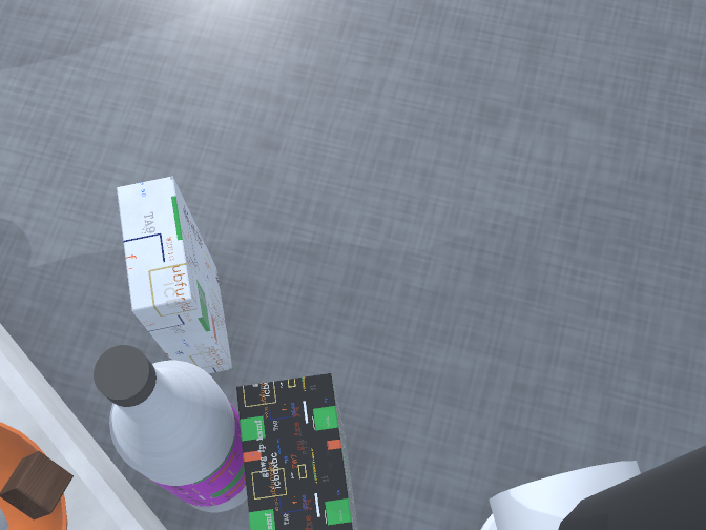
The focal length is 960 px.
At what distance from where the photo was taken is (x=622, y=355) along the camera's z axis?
2.657 feet

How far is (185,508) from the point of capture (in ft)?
2.549

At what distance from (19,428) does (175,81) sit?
1.159 ft

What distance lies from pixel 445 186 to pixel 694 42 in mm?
277

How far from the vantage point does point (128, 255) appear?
2.159 ft

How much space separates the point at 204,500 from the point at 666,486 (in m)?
0.359

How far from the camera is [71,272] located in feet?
2.802

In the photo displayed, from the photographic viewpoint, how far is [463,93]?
35.61 inches

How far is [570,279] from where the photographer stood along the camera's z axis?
835mm

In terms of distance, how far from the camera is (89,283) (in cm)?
85.0

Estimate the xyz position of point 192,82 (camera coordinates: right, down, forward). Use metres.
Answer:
(-0.154, -0.175, 0.920)

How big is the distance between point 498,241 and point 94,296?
360mm

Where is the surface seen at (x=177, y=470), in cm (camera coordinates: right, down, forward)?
(-11.0, 12.8, 59.7)

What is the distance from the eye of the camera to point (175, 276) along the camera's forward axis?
25.64 inches

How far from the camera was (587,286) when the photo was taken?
0.832m

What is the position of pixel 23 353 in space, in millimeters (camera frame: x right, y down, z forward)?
(-283, 76, 819)
